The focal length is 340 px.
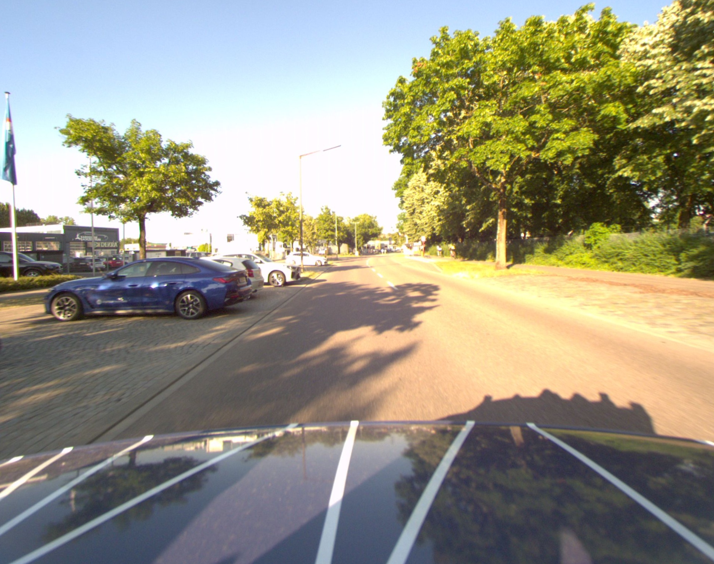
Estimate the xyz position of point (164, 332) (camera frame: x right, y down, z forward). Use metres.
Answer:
(-4.08, 1.05, 7.39)

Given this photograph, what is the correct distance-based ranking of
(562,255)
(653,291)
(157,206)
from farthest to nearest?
1. (562,255)
2. (157,206)
3. (653,291)

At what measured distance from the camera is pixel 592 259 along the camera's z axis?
18.3 m

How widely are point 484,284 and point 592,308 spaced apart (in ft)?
21.6

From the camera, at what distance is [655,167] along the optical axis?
14.4 metres

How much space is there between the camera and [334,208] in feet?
186

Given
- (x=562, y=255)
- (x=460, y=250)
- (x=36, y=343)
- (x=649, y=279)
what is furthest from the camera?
(x=460, y=250)

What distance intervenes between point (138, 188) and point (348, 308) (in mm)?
11825

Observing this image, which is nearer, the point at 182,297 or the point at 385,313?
the point at 182,297

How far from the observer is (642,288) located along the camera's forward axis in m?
12.3

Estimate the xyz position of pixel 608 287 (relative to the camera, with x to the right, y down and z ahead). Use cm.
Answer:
(960, 17, 1322)

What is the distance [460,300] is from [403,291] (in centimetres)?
290

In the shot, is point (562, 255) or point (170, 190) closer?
point (170, 190)

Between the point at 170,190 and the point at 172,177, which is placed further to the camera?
the point at 170,190

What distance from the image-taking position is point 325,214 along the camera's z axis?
187 ft

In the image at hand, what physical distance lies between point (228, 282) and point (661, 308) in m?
11.1

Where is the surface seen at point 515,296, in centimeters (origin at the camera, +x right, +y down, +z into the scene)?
(551, 47, 1210)

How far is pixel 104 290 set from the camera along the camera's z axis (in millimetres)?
7860

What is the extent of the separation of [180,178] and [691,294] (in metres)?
19.6

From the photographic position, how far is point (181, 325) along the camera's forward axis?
805 centimetres

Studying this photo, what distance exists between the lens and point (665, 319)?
8025 mm

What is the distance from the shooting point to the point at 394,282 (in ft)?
58.7

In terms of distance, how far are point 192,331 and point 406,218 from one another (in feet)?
195
